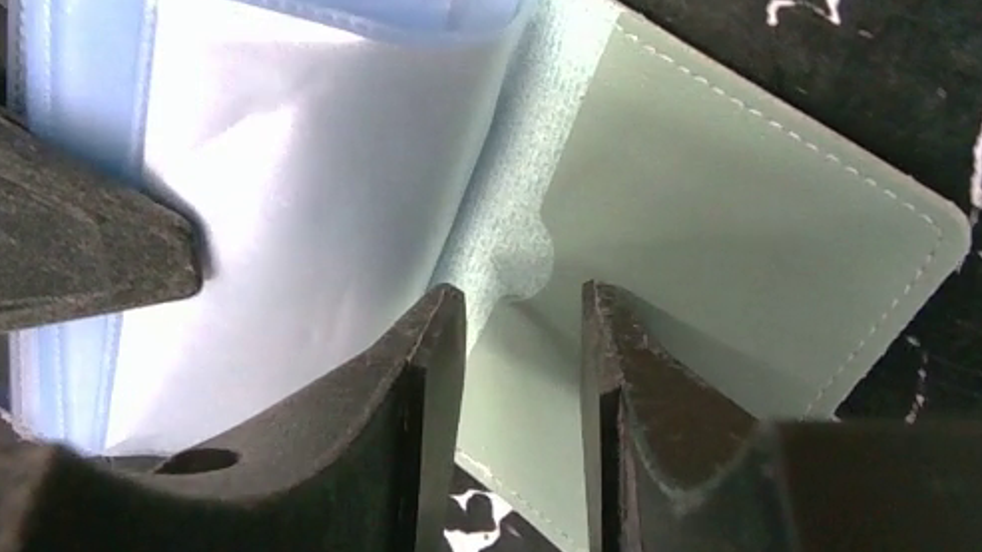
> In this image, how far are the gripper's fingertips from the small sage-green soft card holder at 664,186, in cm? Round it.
3
